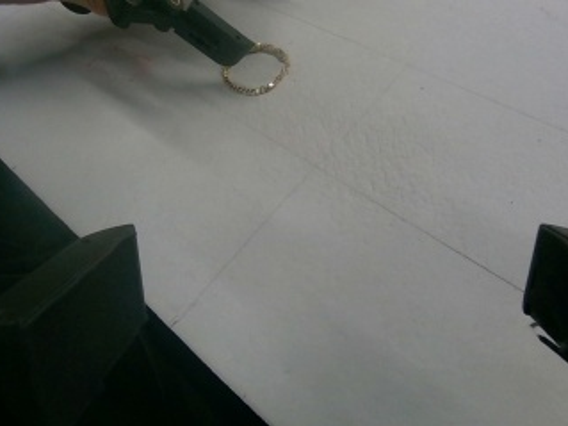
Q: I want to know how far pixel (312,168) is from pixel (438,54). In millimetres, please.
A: 113
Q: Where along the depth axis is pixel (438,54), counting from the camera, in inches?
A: 9.3
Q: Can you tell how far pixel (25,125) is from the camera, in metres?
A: 0.261
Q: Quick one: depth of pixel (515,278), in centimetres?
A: 16.6
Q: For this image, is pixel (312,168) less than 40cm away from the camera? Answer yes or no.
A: yes
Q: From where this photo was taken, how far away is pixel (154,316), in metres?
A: 0.184
